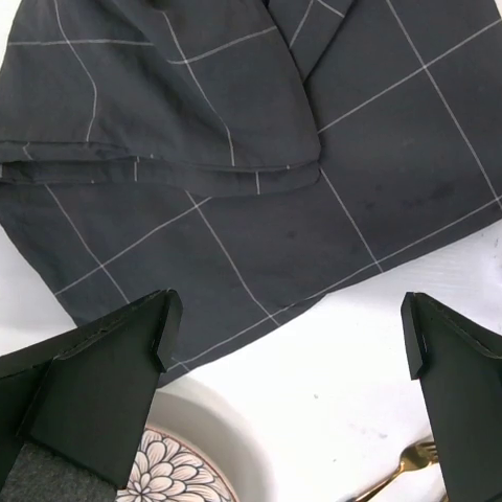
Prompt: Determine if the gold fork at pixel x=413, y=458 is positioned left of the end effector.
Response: no

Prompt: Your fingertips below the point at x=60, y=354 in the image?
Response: no

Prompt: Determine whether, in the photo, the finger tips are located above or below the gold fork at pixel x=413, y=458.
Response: above

